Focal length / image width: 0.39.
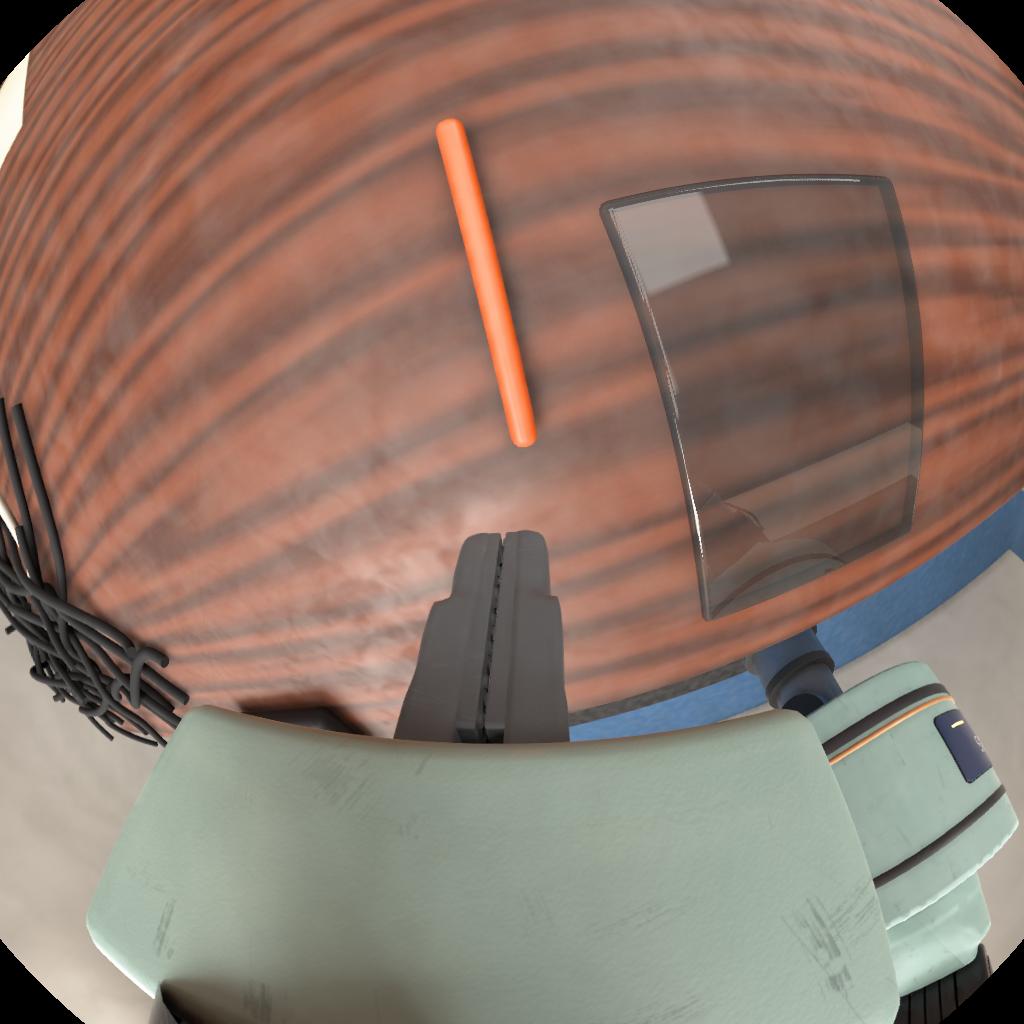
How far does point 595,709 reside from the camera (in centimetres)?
152.7

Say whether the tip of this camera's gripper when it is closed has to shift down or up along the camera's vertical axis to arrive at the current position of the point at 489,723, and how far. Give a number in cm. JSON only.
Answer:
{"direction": "down", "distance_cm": 3.3}

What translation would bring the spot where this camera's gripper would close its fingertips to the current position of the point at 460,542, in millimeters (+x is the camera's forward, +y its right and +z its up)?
(100, -30, -17)

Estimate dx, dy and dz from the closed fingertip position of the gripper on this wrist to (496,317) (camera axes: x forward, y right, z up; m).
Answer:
(0.028, -0.006, 0.086)

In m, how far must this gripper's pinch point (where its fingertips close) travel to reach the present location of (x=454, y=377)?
0.090

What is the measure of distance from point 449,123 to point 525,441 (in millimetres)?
160

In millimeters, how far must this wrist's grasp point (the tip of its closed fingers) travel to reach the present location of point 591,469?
89

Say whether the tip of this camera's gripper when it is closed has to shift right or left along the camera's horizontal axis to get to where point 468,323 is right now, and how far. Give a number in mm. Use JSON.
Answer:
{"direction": "left", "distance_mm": 20}

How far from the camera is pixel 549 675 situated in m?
0.064

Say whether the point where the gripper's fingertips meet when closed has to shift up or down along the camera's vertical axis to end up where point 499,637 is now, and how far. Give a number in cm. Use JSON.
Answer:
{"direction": "down", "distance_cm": 2.3}

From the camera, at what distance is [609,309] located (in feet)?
0.557

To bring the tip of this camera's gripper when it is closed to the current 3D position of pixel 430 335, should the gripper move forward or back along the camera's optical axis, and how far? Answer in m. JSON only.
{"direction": "forward", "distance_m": 0.044}

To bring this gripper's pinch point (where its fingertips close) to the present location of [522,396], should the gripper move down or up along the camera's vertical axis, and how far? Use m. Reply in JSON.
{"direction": "up", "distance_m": 0.054}

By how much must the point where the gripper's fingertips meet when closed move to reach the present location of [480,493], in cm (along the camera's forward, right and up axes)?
(8.4, -1.7, 1.1)

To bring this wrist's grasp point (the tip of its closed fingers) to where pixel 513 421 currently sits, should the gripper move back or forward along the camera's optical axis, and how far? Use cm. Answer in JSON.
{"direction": "forward", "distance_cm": 5.2}

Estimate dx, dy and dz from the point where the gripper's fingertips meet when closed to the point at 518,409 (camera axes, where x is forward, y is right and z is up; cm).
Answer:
(4.8, 0.3, 4.8)

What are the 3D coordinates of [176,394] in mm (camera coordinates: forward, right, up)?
(192, -221, 77)

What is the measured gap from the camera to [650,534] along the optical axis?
0.745ft
